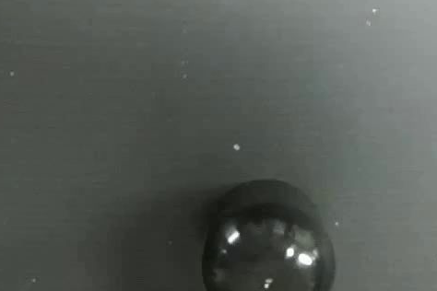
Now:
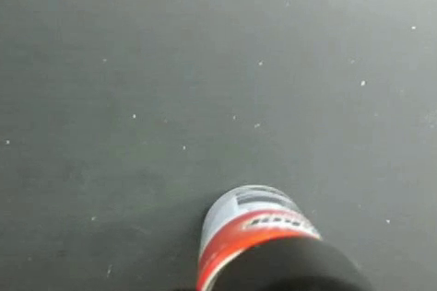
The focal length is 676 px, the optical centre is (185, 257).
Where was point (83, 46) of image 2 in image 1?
out of view
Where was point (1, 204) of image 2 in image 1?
out of view
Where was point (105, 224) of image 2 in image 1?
out of view
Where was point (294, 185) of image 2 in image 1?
out of view
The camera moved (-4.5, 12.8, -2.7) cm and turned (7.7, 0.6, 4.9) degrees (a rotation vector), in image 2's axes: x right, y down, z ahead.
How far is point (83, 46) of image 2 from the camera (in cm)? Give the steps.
Match in image 1: out of view, so can't triangulate
Estimated depth ≈ 32.8 cm
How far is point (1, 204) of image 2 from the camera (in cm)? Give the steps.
Match in image 1: out of view, so can't triangulate
Estimated depth ≈ 34.7 cm
